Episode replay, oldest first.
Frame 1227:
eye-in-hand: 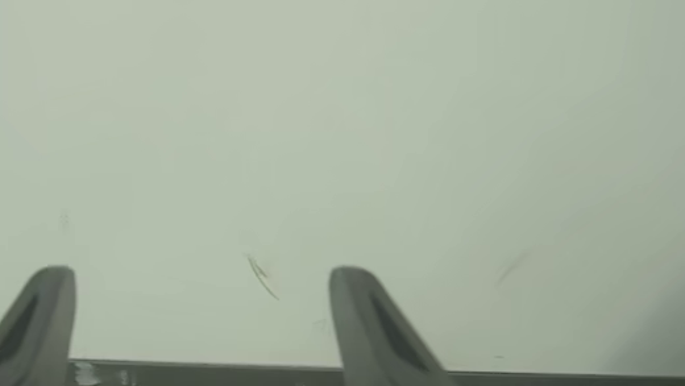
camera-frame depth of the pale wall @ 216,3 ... 50.7 centimetres
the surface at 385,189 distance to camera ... 61.4 centimetres
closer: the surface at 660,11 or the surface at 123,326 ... the surface at 660,11
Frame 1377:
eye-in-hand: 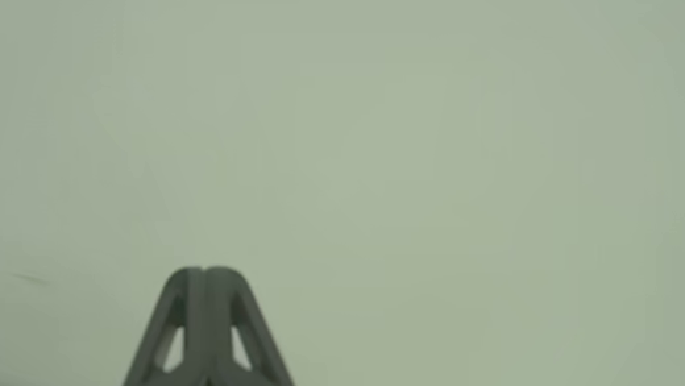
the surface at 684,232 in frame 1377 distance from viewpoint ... 62.8 centimetres
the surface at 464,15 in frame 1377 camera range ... 51.5 centimetres
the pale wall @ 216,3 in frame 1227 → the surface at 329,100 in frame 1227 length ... 12.8 centimetres
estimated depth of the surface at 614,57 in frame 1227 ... 57.6 centimetres
